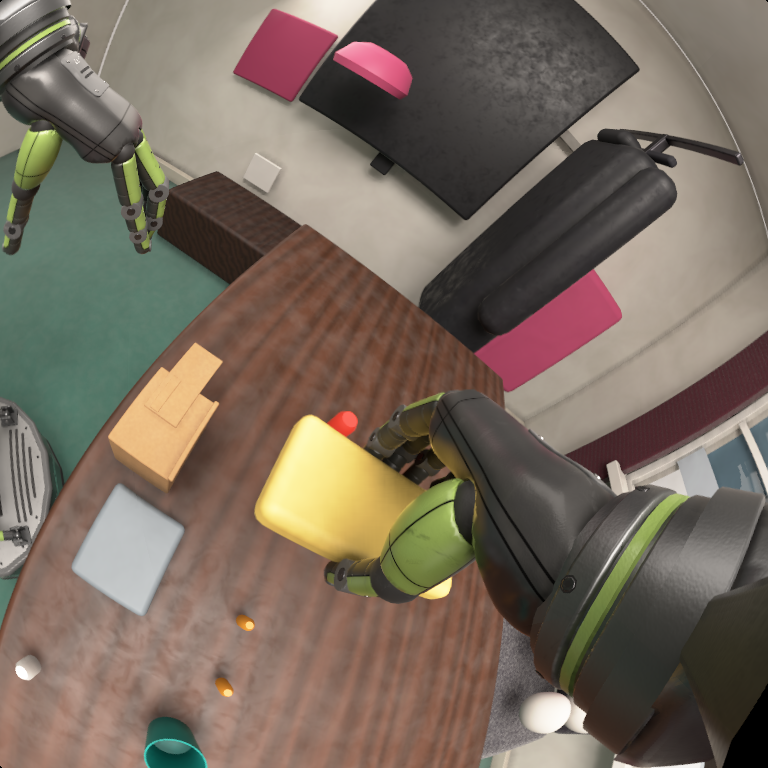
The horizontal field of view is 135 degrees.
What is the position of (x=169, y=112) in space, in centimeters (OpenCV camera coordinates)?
(-139.9, -177.1, 126.6)

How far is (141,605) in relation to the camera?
24.3cm

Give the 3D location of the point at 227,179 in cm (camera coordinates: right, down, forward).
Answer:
(-89.4, -116.8, 146.1)

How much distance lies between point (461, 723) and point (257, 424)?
0.698 meters

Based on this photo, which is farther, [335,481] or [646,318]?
[646,318]

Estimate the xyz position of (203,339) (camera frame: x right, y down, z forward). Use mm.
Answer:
(-309, -76, 498)

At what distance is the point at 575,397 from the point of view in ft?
7.306

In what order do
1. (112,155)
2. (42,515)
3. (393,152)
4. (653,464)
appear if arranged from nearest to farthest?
(112,155) → (42,515) → (393,152) → (653,464)

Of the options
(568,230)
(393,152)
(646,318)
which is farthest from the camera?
(646,318)

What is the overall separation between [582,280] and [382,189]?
1.174 meters

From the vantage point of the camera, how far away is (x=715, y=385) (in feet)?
3.680

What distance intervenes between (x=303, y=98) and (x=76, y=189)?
1.458 m

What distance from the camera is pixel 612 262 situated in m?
1.519

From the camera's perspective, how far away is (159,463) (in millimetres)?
299

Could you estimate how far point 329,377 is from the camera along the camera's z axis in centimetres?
63.6

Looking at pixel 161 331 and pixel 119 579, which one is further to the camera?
pixel 161 331

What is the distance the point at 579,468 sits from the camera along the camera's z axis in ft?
0.256

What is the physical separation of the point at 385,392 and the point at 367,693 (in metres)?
0.591

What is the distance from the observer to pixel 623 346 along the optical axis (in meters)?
1.874

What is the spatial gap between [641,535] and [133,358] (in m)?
1.446

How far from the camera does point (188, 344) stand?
1.559ft

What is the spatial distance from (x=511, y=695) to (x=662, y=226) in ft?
7.724

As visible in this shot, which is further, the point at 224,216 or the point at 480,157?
the point at 224,216
